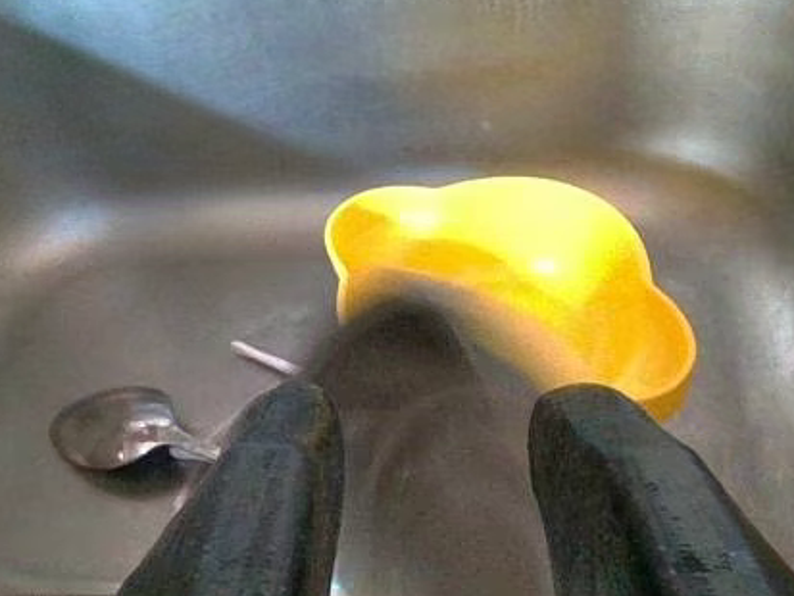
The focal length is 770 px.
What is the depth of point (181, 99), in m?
0.322
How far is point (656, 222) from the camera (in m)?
0.297
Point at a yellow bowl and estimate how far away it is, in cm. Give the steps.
Location: (537, 258)
Edges: (335, 210), (693, 334)
Size in the image = √((693 - 335)² + (334 - 210)²) = 379 px
Real size ≈ 13.8 cm
Depth = focal length × real size / size in the image = 770 × 13.8 / 379 = 28.0 cm
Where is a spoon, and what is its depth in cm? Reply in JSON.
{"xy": [110, 429], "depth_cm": 31.4}
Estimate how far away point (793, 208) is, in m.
0.259
